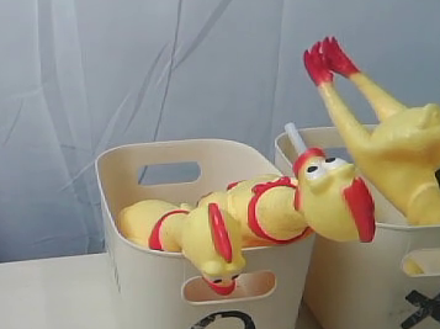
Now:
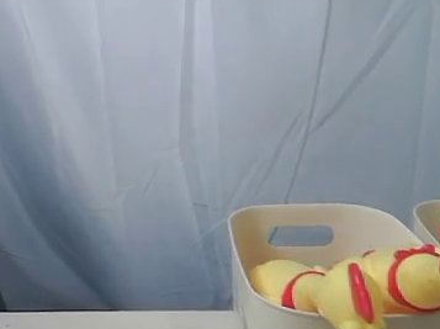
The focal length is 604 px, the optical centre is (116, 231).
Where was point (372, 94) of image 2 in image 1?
[230, 26]
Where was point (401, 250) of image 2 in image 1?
[259, 184]
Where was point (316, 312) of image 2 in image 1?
[181, 252]
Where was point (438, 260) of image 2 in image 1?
[292, 194]
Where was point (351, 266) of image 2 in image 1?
[211, 207]
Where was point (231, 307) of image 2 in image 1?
[104, 249]
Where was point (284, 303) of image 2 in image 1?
[151, 245]
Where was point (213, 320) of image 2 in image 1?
[88, 265]
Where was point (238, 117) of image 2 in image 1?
[100, 53]
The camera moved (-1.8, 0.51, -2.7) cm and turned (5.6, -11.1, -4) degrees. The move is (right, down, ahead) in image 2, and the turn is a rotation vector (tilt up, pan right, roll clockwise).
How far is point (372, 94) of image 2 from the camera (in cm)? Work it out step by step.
Same point in image 1: (230, 26)
Lens distortion: small
Corrected for the turn = (230, 26) rotated by (-5.6, 11.1, 4) degrees = (365, 93)
Shift in x = 365 - 372 = -7 px, too small to triangulate
Depth ≈ 78.7 cm
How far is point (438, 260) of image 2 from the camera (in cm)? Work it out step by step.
Same point in image 1: (292, 194)
Lens distortion: too large to triangulate
Depth ≈ 43.7 cm
